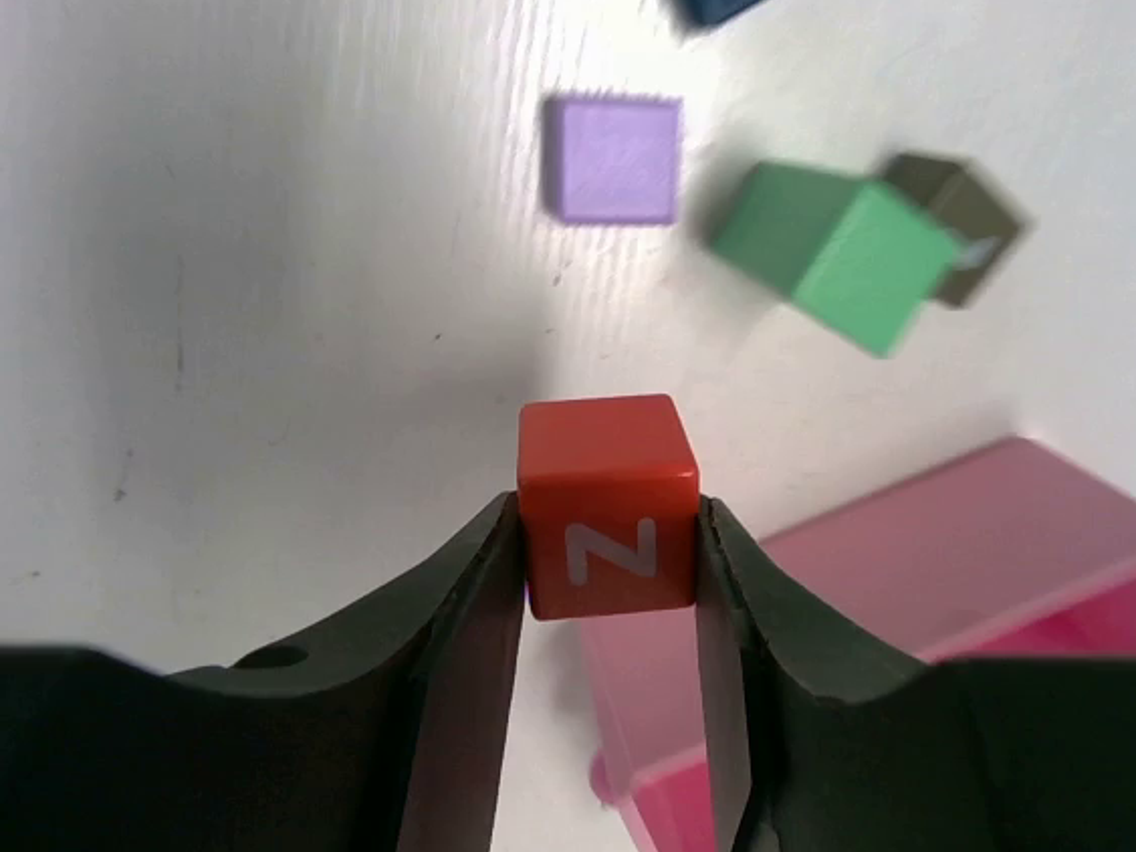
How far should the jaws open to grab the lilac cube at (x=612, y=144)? About 32 millimetres.
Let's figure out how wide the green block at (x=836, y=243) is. About 29 millimetres.
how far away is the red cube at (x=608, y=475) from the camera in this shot About 128 millimetres.
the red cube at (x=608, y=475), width About 29 millimetres.
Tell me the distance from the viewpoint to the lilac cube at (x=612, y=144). About 188 millimetres.
